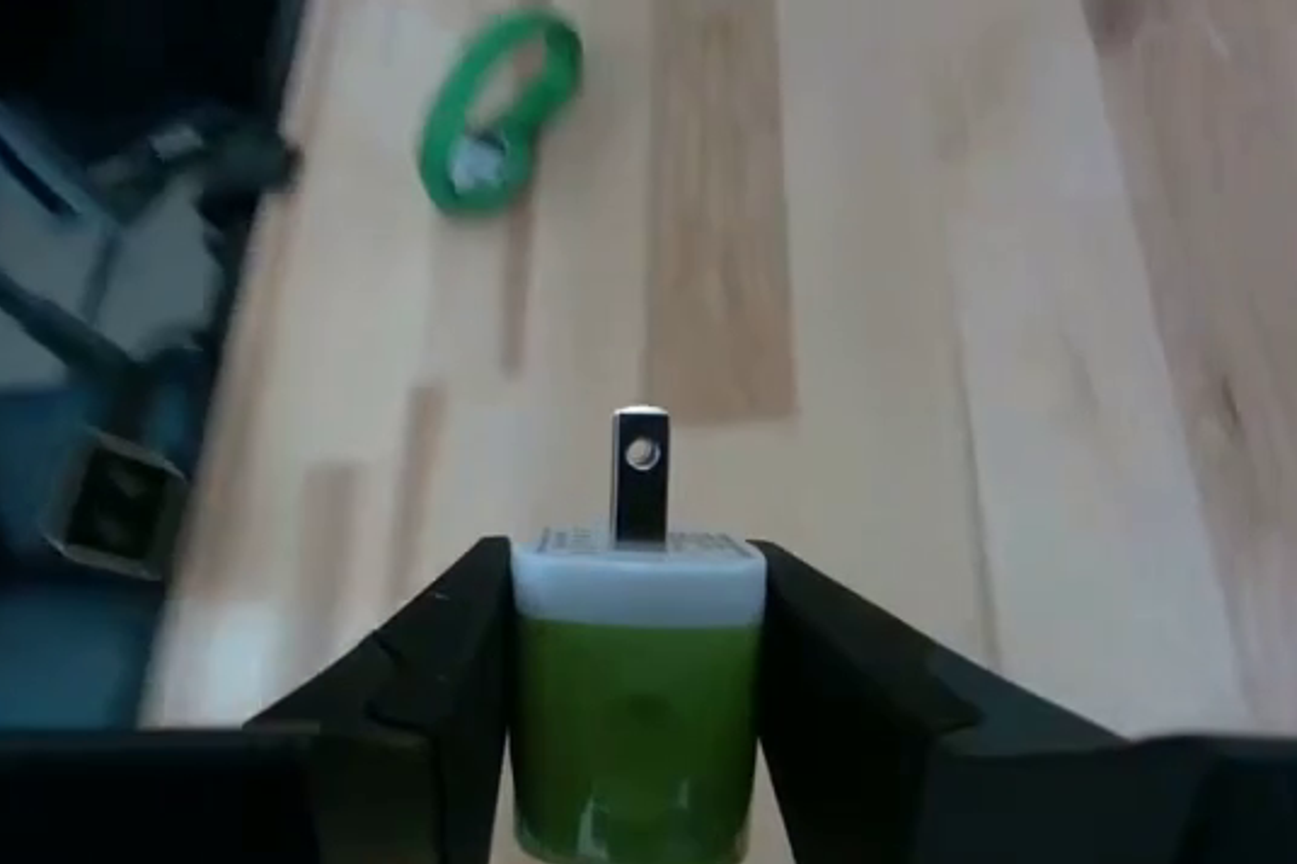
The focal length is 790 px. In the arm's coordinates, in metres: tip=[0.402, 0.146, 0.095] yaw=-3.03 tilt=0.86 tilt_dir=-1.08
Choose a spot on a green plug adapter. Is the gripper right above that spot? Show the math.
Green plug adapter: pixel (630, 705)
Where the gripper would land: (625, 572)
Error right in the picture ≈ 0.006 m
Error up in the picture ≈ -0.020 m
Picture right, in the arm's axes = (cos(yaw), sin(yaw)) = (cos(-3.03), sin(-3.03)) = (-0.994, -0.111)
Picture up, in the arm's axes = (-sin(yaw), cos(yaw)) = (0.111, -0.994)
Move = error right × picture right + error up × picture up = 0.006 × (-0.994, -0.111) + (-0.020) × (0.111, -0.994) = (-0.008, 0.019) m
Target = tip + move = (0.402, 0.146) + (-0.008, 0.019) = (0.394, 0.165) m
Length of the move = √((-0.008)² + 0.019²) = 0.021 m
Lined up (within 0.02 m)? 0.021 ≥ 0.02, so no
